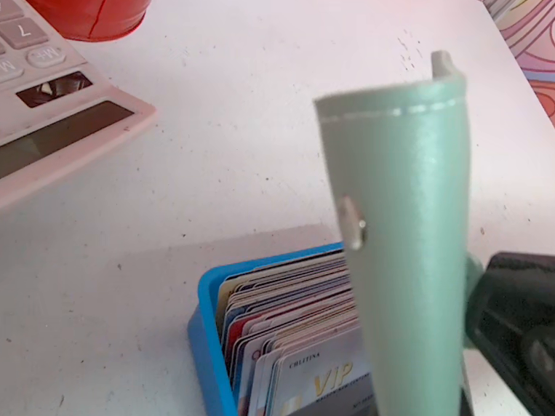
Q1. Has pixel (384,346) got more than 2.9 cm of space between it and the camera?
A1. Yep

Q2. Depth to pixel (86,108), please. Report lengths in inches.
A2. That's 10.8 in.

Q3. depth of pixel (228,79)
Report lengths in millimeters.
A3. Approximately 374 mm.

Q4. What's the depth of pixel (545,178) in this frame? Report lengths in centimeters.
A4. It's roughly 56.7 cm from the lens.

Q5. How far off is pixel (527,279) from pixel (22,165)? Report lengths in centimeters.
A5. About 21.4 cm.

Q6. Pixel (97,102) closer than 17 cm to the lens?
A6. Nope

